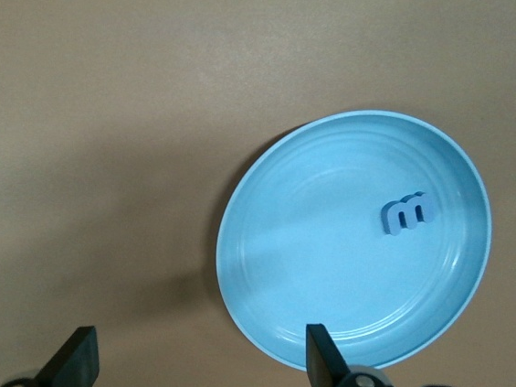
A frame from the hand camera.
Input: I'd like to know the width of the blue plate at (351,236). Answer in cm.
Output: around 19.5 centimeters
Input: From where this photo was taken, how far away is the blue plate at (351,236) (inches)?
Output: around 10.5 inches
